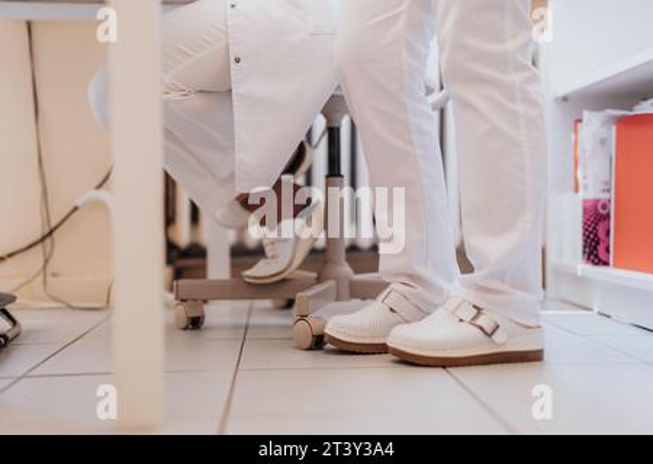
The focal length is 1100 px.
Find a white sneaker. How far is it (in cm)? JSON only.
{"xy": [466, 338], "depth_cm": 175.4}
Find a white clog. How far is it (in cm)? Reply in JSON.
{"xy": [372, 324], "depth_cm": 187.8}
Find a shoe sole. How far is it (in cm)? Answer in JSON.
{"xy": [469, 360], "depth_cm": 176.2}
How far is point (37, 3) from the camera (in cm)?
216.8
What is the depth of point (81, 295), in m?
2.702
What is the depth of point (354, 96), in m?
1.878
